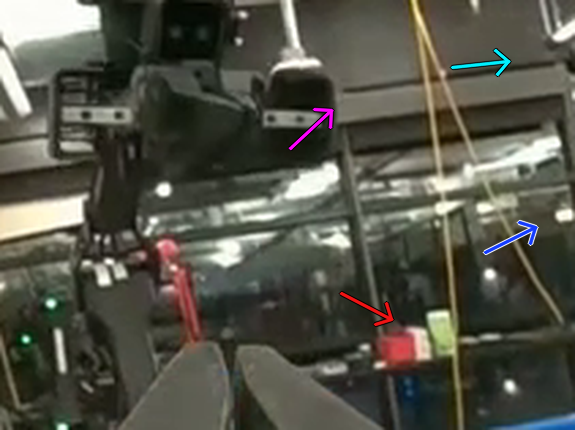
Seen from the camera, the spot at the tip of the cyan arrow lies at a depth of 571 cm.
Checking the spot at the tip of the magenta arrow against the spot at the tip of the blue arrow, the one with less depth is the spot at the tip of the magenta arrow.
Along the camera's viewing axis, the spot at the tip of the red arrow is 559 cm out.
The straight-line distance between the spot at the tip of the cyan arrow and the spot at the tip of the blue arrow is 104 cm.
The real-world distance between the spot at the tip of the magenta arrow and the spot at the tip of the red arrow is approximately 508 cm.
